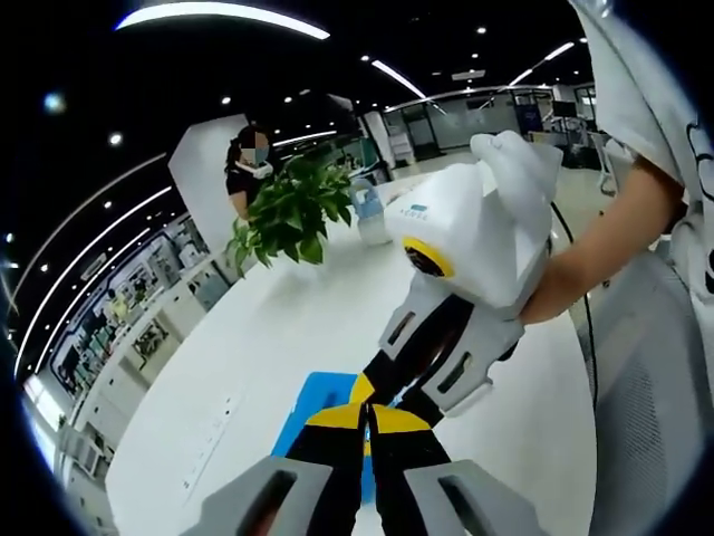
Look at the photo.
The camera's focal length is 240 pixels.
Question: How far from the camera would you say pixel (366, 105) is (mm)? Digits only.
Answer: 4515

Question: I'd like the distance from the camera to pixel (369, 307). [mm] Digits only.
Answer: 483

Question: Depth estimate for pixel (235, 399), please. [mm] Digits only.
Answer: 387

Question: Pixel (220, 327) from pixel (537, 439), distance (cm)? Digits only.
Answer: 85.5

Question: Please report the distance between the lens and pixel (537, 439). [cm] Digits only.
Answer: 17.3

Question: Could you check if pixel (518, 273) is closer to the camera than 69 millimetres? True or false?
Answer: false

